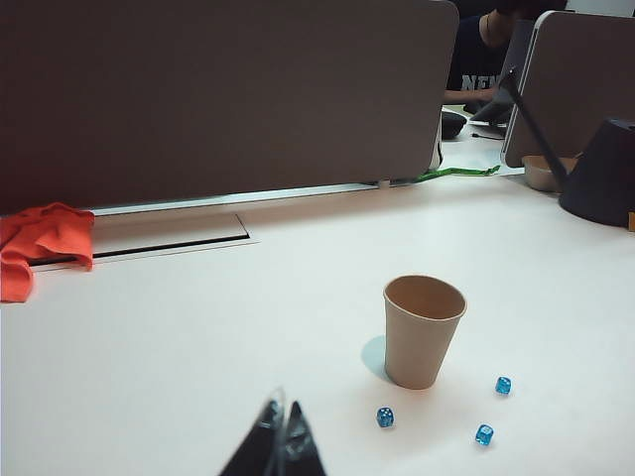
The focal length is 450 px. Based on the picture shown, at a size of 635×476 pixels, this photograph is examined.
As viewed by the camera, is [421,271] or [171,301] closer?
[171,301]

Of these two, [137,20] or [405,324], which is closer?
[405,324]

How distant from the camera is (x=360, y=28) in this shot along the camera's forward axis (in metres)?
0.723

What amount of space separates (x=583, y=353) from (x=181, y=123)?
2.022 feet

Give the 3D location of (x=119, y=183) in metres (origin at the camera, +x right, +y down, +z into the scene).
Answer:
(-0.316, -0.085, 0.692)

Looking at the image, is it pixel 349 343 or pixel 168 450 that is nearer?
pixel 168 450

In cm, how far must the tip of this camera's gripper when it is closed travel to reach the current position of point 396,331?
33.0

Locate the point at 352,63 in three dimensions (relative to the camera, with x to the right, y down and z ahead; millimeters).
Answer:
(44, -290, 747)

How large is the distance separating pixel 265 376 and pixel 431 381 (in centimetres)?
16.1

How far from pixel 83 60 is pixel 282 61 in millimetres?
275

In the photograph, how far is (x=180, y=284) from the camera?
568mm

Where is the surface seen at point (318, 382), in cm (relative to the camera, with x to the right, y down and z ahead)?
(-0.7, 13.9, 43.7)

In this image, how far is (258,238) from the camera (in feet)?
2.257

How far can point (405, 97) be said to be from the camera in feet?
2.683

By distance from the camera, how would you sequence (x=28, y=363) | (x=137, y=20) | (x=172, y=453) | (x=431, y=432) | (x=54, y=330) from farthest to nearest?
1. (x=137, y=20)
2. (x=54, y=330)
3. (x=28, y=363)
4. (x=431, y=432)
5. (x=172, y=453)

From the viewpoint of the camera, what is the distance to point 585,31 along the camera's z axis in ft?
2.946

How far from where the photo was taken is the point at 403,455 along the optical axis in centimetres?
37.2

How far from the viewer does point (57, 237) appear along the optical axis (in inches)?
23.64

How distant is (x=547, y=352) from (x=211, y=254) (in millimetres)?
440

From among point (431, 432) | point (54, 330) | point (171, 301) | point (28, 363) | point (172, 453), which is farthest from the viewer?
point (171, 301)

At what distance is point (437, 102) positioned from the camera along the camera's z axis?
851 mm

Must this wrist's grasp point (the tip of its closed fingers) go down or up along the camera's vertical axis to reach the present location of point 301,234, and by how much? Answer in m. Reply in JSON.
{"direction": "up", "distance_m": 0.045}

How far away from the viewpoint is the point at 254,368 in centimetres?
44.8

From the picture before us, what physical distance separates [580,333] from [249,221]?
1.617ft

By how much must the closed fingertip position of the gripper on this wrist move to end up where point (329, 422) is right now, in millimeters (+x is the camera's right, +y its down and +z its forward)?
(13, 123, 301)

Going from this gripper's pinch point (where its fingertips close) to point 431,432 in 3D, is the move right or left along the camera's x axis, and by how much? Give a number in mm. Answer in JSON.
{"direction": "right", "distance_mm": 101}

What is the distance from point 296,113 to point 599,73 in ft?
2.193
